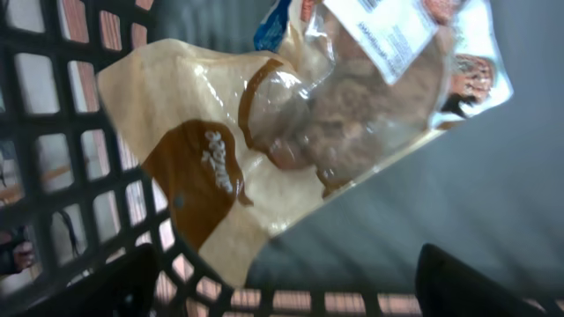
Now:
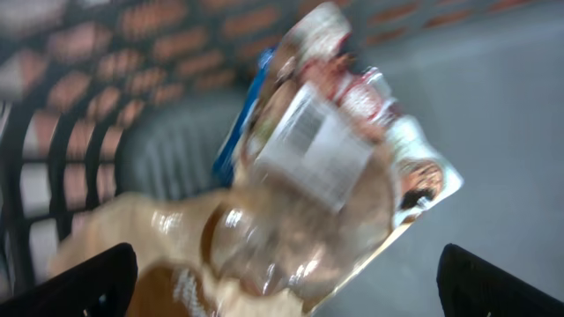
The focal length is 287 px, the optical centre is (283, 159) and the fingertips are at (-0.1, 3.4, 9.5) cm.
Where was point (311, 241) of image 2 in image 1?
[348, 123]
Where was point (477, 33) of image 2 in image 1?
out of view
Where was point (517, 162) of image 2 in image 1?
out of view
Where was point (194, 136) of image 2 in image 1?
[233, 7]
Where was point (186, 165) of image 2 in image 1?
[221, 37]
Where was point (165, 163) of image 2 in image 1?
[199, 30]
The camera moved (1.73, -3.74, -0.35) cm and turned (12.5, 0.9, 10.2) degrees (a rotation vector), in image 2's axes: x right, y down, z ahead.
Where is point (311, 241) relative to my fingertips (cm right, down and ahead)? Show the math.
Match in image 1: (348, 123)
Lens distortion: small
Without the rotation = (348, 123) rotated by (-12.5, -0.9, -10.2) degrees = (341, 175)
Parallax in y = 175 − 241 = -66 px
Pixels from centre = 175 − 159 = 16 px
Depth = (focal length × move down − pixels from centre × move ahead) / parallax = (287 × (-3.74) − 16 × (-0.35)) / (-66) = (-1073.38 − (-5.6)) / (-66) = -1067.78 / (-66) = 16.2 cm
Right of the camera = (x − centre x) × depth / focal length = (311 − 283) × 16.2 / 287 = 1.6 cm
Down from the camera = (y − centre y) × depth / focal length = (241 − 159) × 16.2 / 287 = 4.6 cm
Offset = (right, down, depth) − fingertips = (1.6, 4.6, 16.2) − (-0.1, 3.4, 9.5) = (1.7, 1.2, 6.7) cm
Would the fingertips close on that exact spot? no
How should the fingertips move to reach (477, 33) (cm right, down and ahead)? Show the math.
Match in image 1: out of view, so can't triangulate
Estimated depth ≈ 19.7 cm
Right of the camera ≈ 13.5 cm
Down from the camera ≈ -8.8 cm
Offset = (right, down, depth) − fingertips = (13.5, -8.8, 19.7) − (-0.1, 3.4, 9.5) = (13.6, -12.2, 10.2) cm
Would the fingertips close on that exact spot? no
